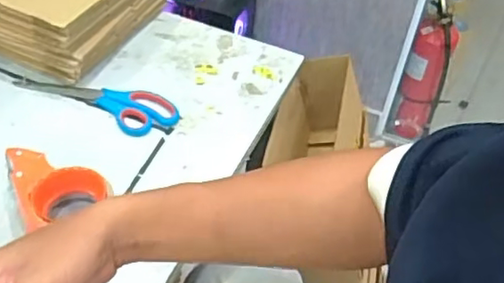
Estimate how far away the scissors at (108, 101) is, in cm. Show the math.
Edge pixels: (14, 84), (166, 99)
Real size across the view ≈ 21.2 cm
Apparent size = √((166 − 14)² + (99 − 84)²) = 153 px
Focal length ≈ 610 px
Distance from the camera = focal length × real size ÷ apparent size = 610 × 21.2 ÷ 153 = 84.5 cm
